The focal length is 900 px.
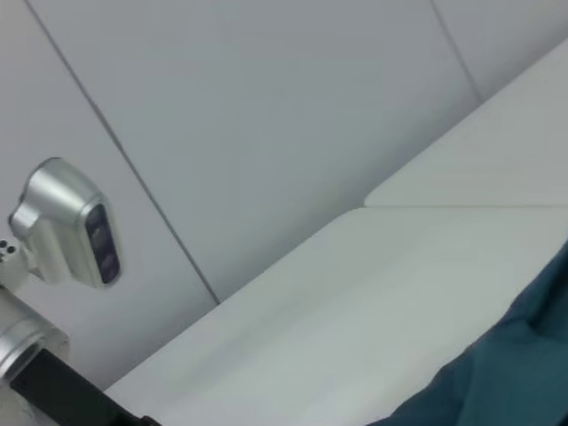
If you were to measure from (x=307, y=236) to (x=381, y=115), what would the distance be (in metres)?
0.160

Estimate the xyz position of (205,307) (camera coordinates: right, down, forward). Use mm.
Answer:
(-81, 99, 927)

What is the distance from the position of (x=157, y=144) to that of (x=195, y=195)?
64mm

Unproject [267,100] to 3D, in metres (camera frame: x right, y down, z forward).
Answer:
(-0.017, -0.118, 0.939)

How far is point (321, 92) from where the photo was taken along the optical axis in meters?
0.964

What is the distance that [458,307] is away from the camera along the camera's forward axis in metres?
0.614

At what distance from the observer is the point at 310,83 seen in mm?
958

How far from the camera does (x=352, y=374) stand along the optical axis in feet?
2.001

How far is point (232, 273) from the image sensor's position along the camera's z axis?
0.938 m

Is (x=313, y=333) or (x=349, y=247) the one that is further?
(x=349, y=247)

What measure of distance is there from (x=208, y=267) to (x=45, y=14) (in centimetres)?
29.6

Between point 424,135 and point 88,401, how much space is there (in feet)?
2.156

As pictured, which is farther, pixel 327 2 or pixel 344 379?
pixel 327 2

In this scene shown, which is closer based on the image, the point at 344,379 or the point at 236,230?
the point at 344,379

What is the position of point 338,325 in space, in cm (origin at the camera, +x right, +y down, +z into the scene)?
(4.2, 8.7, 69.4)

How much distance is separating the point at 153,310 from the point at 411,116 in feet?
1.184

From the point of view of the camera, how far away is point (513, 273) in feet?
2.024

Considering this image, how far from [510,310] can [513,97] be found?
1.560 feet

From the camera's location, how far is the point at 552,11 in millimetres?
1078

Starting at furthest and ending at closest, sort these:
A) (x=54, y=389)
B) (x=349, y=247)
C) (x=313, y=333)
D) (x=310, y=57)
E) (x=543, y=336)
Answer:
1. (x=310, y=57)
2. (x=349, y=247)
3. (x=313, y=333)
4. (x=543, y=336)
5. (x=54, y=389)

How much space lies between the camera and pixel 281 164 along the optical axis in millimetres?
952

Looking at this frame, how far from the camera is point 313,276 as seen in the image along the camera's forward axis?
81.7 cm

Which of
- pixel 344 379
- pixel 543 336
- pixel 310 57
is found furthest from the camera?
pixel 310 57
